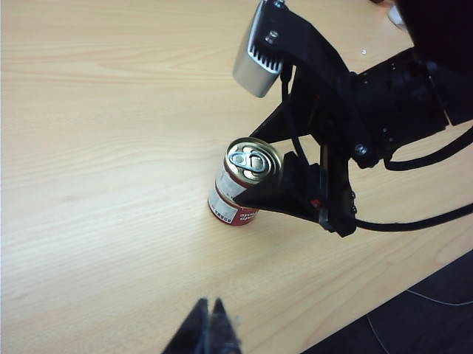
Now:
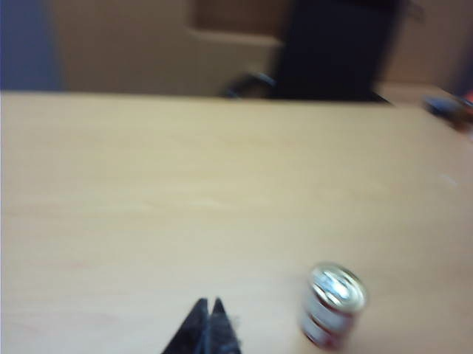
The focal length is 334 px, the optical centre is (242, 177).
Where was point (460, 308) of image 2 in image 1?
[362, 177]
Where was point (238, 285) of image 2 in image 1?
[131, 163]
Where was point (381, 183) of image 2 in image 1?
hidden
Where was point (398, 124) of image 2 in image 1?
out of view
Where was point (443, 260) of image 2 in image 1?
hidden
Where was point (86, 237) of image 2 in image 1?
out of view
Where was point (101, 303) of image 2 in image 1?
out of view
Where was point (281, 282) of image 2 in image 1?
[185, 158]
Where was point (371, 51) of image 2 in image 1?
out of view
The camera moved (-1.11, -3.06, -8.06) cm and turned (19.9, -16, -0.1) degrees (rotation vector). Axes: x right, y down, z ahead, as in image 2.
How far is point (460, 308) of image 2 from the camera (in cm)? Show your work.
Same point in image 1: (362, 177)
Lens distortion: small
Without the rotation = (362, 177) rotated by (-19.9, 16, 0.1) degrees = (497, 310)
Shift in x = 497 − 460 = 37 px
Pixels from centre = 497 − 242 = 255 px
Depth = (focal length × move right − pixels from centre × move ahead) / shift = (334 × (-1.11) − 255 × (-8.06)) / 37 = (-370.74 − (-2055.3)) / 37 = 1684.56 / 37 = 45.5 cm
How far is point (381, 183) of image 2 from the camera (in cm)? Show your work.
Same point in image 1: hidden, so can't triangulate
Estimated depth ≈ 70.0 cm
